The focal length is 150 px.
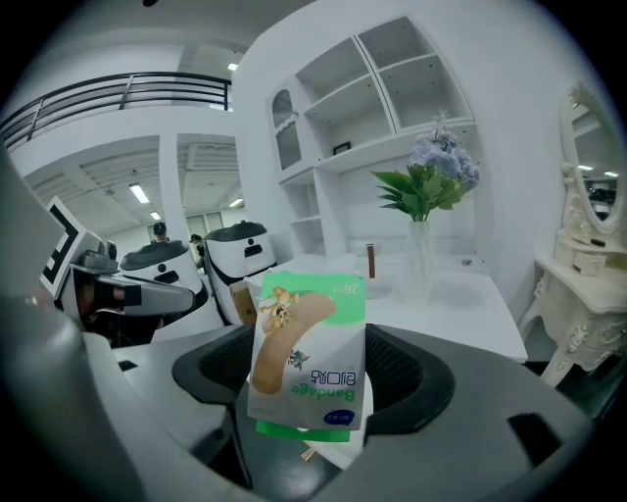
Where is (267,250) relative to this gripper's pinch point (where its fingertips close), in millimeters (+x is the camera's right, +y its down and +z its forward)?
(-384, -71, 1168)

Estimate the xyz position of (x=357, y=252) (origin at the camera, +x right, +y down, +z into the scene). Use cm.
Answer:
(12.2, 0.0, 39.6)

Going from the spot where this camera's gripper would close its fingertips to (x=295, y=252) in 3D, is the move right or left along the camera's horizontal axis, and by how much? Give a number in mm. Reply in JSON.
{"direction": "left", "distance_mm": 108}

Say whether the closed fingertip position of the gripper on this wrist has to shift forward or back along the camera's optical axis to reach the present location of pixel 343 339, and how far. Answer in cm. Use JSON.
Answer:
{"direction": "back", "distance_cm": 3.3}

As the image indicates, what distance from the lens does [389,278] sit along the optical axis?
49.1cm

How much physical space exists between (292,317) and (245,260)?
114.6 cm

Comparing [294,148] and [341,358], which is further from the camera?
[294,148]

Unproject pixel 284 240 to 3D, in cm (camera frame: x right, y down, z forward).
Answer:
(-27.1, -11.5, 142.5)

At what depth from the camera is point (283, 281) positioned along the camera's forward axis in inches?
3.66

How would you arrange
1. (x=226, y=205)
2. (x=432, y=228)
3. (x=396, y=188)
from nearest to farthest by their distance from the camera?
1. (x=396, y=188)
2. (x=432, y=228)
3. (x=226, y=205)

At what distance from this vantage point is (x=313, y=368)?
6.7 centimetres

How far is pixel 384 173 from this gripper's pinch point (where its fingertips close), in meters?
0.318

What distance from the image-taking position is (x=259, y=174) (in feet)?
4.685

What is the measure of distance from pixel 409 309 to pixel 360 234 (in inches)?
25.02

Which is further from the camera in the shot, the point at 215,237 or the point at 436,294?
the point at 215,237

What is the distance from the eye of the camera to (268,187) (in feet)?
4.513

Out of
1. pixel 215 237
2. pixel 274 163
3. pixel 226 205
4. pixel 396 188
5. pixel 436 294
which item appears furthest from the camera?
pixel 226 205

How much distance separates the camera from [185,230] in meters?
1.299

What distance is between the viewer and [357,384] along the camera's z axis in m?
0.063

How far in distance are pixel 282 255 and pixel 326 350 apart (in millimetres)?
1470

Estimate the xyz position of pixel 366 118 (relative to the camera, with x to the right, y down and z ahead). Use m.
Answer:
(0.304, -0.751, 0.635)

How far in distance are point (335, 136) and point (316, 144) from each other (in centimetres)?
19.4

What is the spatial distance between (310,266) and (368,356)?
2.368 ft

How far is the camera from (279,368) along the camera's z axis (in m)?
0.069

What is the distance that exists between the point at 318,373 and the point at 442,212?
0.842 m

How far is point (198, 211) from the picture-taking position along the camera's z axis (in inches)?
149.64

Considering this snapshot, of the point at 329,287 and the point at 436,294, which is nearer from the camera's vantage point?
the point at 329,287
